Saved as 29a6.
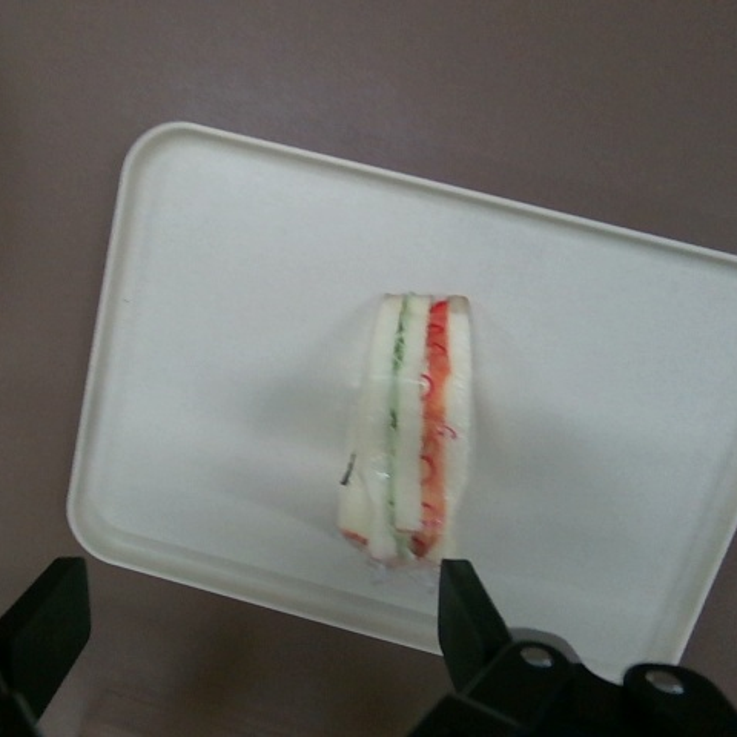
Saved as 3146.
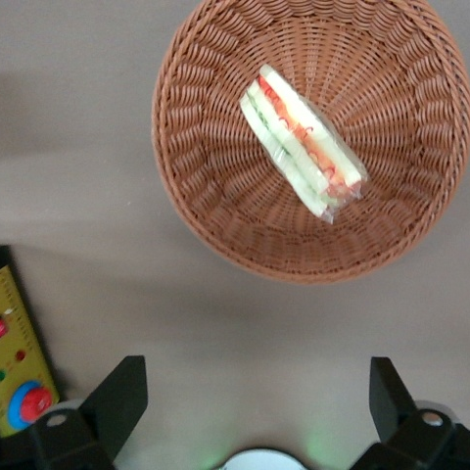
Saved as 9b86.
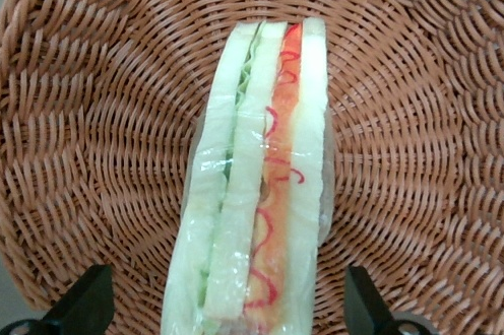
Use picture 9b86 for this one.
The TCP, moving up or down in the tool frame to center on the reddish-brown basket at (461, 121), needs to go 2 inches up.
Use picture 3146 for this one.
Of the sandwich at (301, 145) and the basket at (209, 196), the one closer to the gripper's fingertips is the sandwich.
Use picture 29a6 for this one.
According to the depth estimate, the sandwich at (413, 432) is 11 inches from the camera.
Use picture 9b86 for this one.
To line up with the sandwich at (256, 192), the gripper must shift right.
